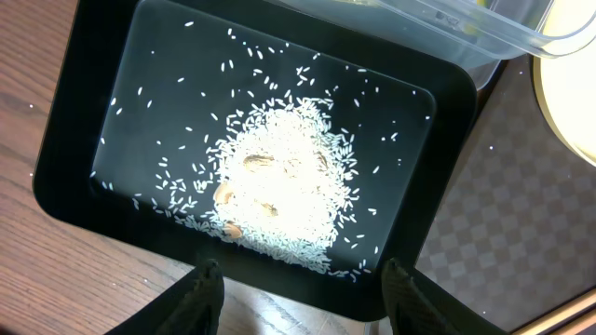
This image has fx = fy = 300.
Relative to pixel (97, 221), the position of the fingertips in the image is lower.
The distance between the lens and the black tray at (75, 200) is 230 millimeters.
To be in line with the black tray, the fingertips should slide 172 millimeters to the left.
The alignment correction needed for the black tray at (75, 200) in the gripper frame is 172 millimeters to the left and 51 millimeters down.
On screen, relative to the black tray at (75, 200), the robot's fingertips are lower.
